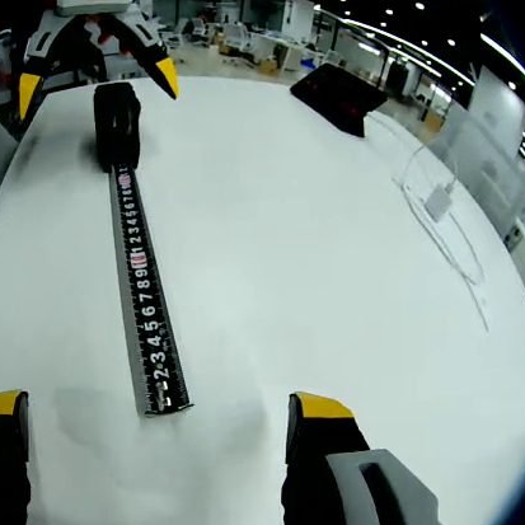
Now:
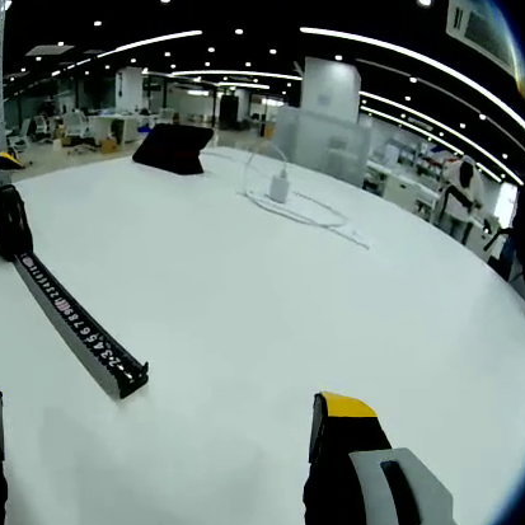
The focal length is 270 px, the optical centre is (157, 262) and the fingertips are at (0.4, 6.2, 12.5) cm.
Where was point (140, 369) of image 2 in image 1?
[183, 400]
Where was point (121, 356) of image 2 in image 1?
[171, 370]
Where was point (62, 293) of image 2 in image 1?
[145, 241]
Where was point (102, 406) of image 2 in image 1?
[124, 414]
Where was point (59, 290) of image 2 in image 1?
[143, 235]
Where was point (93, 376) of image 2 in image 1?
[132, 376]
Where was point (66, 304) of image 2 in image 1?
[144, 260]
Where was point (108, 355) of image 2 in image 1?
[159, 360]
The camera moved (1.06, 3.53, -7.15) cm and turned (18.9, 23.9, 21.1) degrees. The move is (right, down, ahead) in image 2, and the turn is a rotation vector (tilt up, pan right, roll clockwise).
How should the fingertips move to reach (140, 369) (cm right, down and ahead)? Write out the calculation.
Same point in image 1: (183, 400)
Lens distortion: noticeable, but triangulation still works here
Corrected for the turn = (183, 400) rotated by (-18.9, -23.9, -21.1) degrees = (144, 538)
Disparity in y = 538 - 369 = 169 px
Pixels from centre = 538 - 262 = 276 px
Depth = (focal length × move down - pixels from centre × move ahead) / disparity = (270 × 3.53 - 276 × (-7.15)) / 169 = (953.1 - (-1973.4)) / 169 = 2926.5 / 169 = 17.3 cm
Right of the camera ≈ -1.2 cm
Down from the camera ≈ 7.3 cm
Offset = (right, down, depth) - fingertips = (-1.2, 7.3, 17.3) - (0.4, 6.2, 12.5) = (-1.6, 1.1, 4.8) cm
Between the fingers? no
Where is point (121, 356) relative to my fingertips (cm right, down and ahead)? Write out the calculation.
Same point in image 1: (171, 370)
Lens distortion: small
Corrected for the turn = (171, 370) rotated by (-18.9, -23.9, -21.1) degrees = (115, 507)
Disparity in y = 507 - 356 = 151 px
Pixels from centre = 507 - 262 = 245 px
Depth = (focal length × move down - pixels from centre × move ahead) / disparity = (270 × 3.53 - 245 × (-7.15)) / 151 = (953.1 - (-1751.75)) / 151 = 2704.85 / 151 = 17.9 cm
Right of the camera ≈ -2.5 cm
Down from the camera ≈ 6.6 cm
Offset = (right, down, depth) - fingertips = (-2.5, 6.6, 17.9) - (0.4, 6.2, 12.5) = (-2.9, 0.4, 5.4) cm
Between the fingers? no
